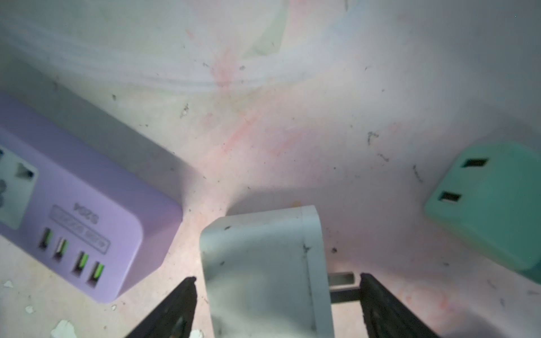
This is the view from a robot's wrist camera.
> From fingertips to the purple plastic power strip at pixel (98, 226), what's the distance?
roughly 91 mm
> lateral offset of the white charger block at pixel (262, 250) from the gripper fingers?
5 mm left
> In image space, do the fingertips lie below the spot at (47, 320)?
no
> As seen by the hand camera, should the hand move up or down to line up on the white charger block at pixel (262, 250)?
up
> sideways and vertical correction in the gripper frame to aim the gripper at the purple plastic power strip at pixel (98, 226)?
87 mm left / 25 mm up
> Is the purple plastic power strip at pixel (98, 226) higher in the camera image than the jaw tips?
yes
